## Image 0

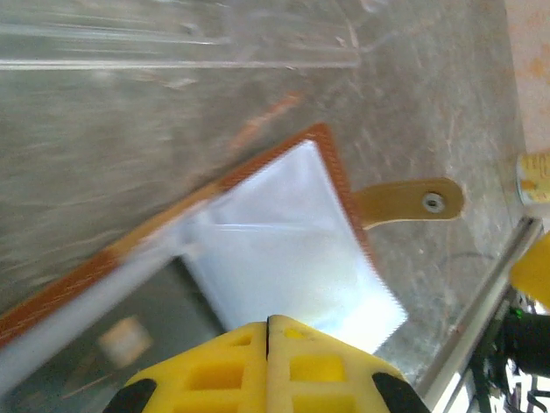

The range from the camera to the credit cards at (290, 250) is 0.14 m.
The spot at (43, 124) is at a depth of 0.09 m.
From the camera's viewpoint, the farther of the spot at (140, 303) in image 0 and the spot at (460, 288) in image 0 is the spot at (460, 288) in image 0.
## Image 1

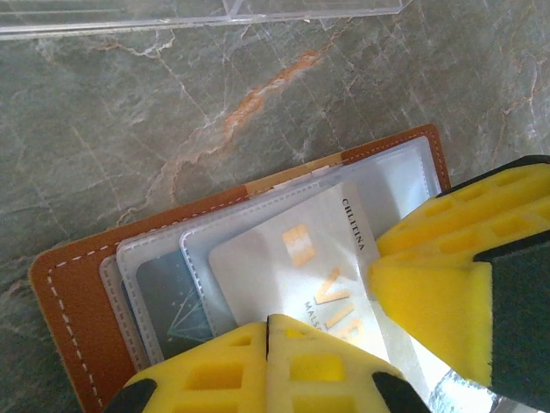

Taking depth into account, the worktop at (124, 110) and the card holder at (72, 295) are 0.05 m apart.
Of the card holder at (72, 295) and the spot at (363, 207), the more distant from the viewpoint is the spot at (363, 207).
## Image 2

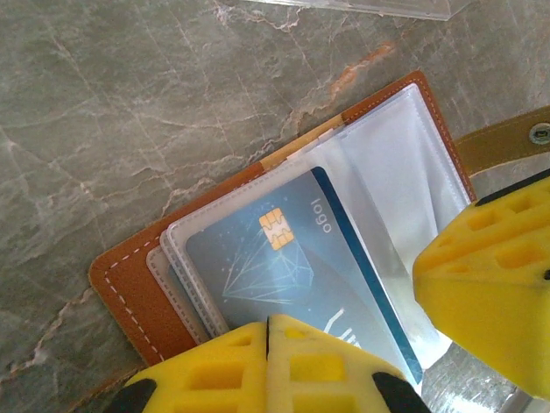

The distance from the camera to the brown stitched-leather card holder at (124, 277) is 0.08 m.
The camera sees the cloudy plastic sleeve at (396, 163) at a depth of 0.14 m.
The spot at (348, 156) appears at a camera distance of 0.13 m.
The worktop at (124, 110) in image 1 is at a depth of 0.09 m.
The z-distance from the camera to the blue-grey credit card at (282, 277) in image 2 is 0.10 m.
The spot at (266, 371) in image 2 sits 0.06 m from the camera.
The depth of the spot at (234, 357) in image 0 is 0.07 m.
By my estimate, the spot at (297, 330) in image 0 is 0.08 m from the camera.
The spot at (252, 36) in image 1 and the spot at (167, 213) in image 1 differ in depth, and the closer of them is the spot at (167, 213) in image 1.
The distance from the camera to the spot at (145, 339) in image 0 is 0.10 m.
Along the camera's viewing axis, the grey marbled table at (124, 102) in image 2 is 0.09 m out.
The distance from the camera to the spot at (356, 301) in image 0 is 0.17 m.
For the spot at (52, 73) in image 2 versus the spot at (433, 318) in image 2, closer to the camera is the spot at (52, 73) in image 2.
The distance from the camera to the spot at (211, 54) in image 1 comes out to 0.11 m.
